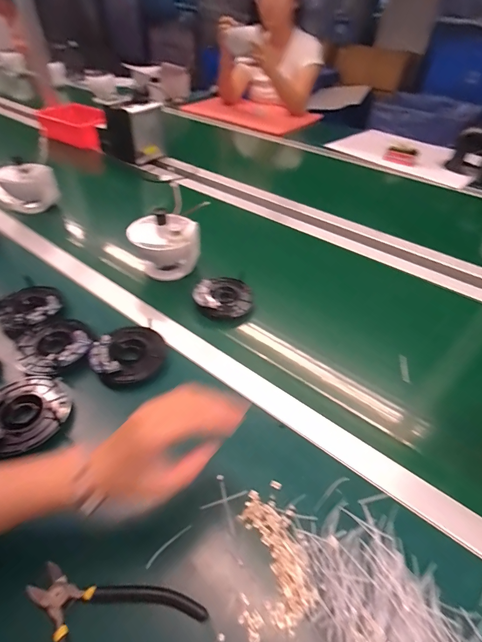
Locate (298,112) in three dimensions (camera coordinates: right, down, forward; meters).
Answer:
(0.260, -0.954, 1.579)

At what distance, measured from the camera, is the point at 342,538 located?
338 mm

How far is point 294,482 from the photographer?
375 millimetres

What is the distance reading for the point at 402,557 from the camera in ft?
1.082

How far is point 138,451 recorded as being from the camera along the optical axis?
0.817ft

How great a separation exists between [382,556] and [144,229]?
56.8 cm

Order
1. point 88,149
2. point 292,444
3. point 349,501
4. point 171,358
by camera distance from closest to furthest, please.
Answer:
point 349,501 < point 292,444 < point 171,358 < point 88,149

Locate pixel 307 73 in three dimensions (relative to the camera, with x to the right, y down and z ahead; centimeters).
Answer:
(29.7, -110.3, 154.3)

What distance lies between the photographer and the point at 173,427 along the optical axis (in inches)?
9.71

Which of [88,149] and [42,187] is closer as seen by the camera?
[42,187]

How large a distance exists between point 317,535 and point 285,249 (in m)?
0.774

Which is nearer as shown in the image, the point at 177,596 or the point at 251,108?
the point at 177,596

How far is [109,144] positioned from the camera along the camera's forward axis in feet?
3.614

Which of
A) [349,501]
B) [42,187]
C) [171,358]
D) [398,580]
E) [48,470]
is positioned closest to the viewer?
[48,470]

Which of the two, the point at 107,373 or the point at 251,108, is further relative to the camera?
the point at 251,108

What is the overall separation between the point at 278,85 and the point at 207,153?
39.7cm

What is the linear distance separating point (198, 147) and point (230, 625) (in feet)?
5.150

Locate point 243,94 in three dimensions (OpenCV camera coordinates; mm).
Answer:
(11, -1132, 1716)

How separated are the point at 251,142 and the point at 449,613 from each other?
1.804 meters

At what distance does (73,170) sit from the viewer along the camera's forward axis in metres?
1.179

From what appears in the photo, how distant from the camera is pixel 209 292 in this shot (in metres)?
0.577

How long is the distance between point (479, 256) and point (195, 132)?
1139 millimetres

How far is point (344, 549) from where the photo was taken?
13.11 inches
